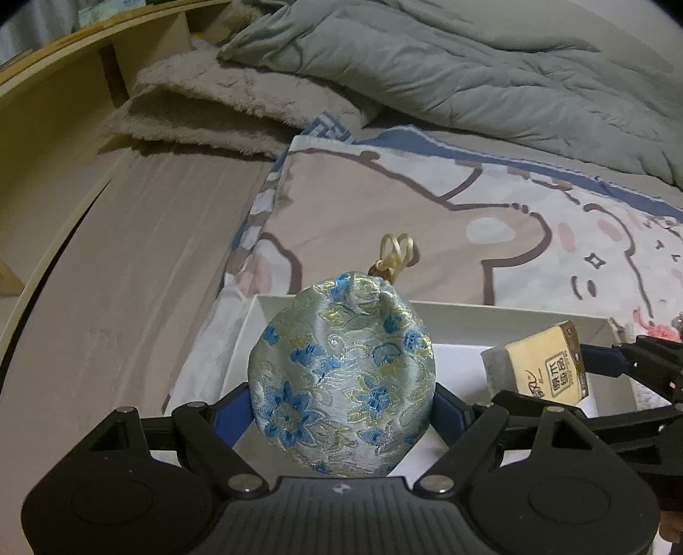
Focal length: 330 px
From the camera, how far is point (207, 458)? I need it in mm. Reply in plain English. Relative to the camera, point (207, 458) sits at a depth of 65mm.
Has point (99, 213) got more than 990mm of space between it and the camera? No
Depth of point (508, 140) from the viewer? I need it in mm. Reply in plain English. The range from the camera to point (508, 140) is 553mm.
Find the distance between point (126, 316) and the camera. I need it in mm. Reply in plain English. Point (126, 316) has a depth from the camera of 299mm.
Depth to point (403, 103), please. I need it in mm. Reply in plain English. The distance between the camera and point (403, 103) comes out to 521mm.
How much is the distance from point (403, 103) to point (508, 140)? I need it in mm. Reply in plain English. The straight-line distance between point (403, 103) and point (508, 140) is 225mm.
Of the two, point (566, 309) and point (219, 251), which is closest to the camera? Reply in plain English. Checking point (566, 309) against point (219, 251), the one with less depth is point (566, 309).
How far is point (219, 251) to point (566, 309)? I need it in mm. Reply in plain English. The distance of point (219, 251) from point (566, 309) is about 392mm.
